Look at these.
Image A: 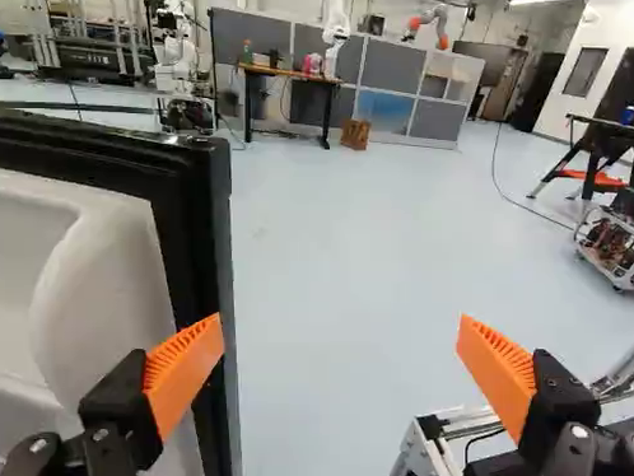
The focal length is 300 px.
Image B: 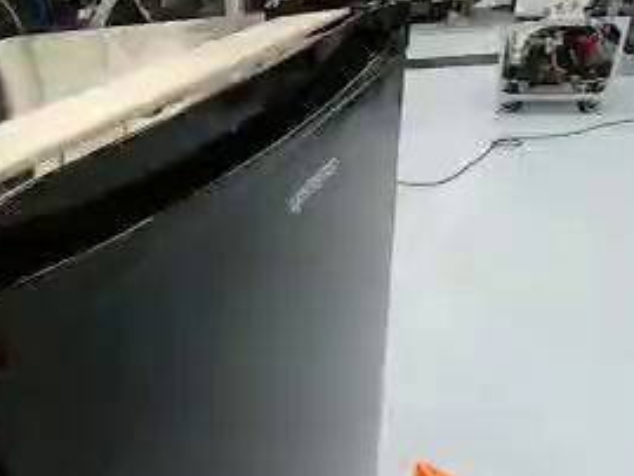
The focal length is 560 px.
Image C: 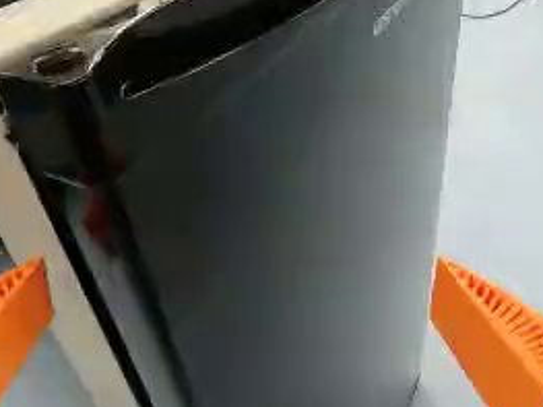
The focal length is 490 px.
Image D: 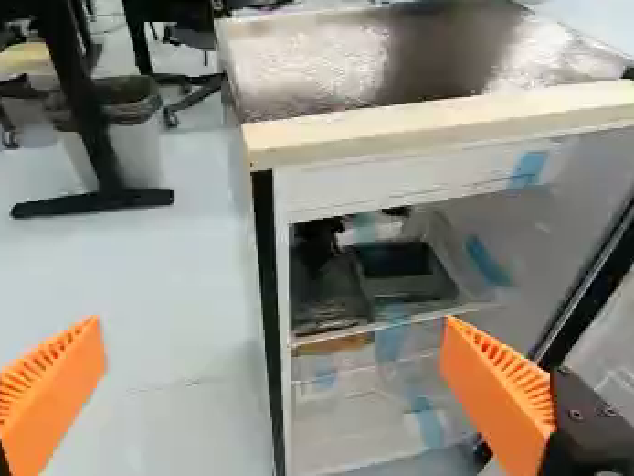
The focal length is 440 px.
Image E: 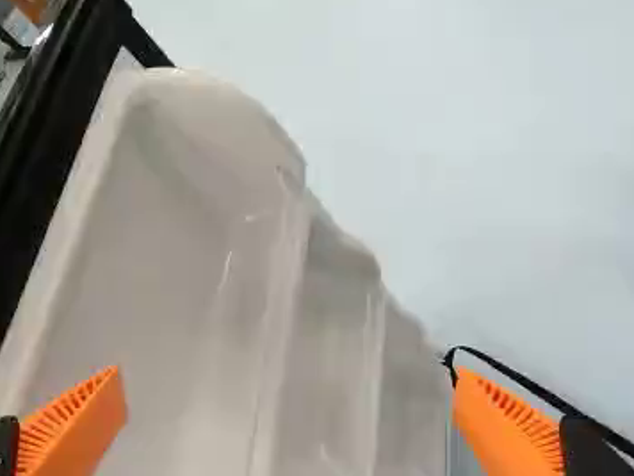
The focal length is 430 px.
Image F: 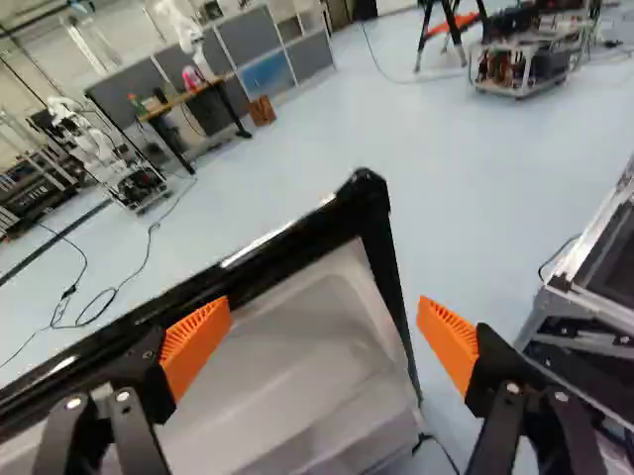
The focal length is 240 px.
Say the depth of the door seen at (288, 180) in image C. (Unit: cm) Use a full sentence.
The door seen at (288, 180) in image C is at a depth of 24cm.
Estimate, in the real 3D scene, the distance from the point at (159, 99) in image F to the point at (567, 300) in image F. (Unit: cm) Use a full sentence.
As the crow flies, the point at (159, 99) in image F to the point at (567, 300) in image F is 385cm.
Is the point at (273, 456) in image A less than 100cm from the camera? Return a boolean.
True
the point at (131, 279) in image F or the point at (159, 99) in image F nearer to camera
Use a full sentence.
Comparing the point at (131, 279) in image F and the point at (159, 99) in image F, the smaller distance from the camera belongs to the point at (131, 279) in image F.
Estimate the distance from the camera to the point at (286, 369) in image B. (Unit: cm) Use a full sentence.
The point at (286, 369) in image B has a depth from the camera of 32cm.
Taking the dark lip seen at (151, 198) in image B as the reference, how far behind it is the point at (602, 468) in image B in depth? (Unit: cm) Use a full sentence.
Measured from the camera, the point at (602, 468) in image B sits behind the dark lip seen at (151, 198) in image B by 91cm.
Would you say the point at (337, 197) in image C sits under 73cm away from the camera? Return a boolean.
True
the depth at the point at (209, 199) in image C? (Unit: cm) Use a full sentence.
The depth at the point at (209, 199) in image C is 19cm.
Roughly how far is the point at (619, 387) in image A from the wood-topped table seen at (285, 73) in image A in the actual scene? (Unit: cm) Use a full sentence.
distance from the point at (619, 387) in image A to the wood-topped table seen at (285, 73) in image A is roughly 360cm
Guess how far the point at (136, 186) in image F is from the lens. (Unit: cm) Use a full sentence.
The point at (136, 186) in image F is at a depth of 256cm.
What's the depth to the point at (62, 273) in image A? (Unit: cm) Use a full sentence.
Along the camera's viewing axis, the point at (62, 273) in image A is 15cm out.
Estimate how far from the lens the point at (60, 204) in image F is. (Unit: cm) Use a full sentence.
The point at (60, 204) in image F sits 430cm from the camera.
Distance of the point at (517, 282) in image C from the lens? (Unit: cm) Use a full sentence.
From where the picture was taken, the point at (517, 282) in image C is about 107cm away.
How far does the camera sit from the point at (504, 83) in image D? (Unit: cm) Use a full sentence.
The picture puts the point at (504, 83) in image D at a depth of 47cm.
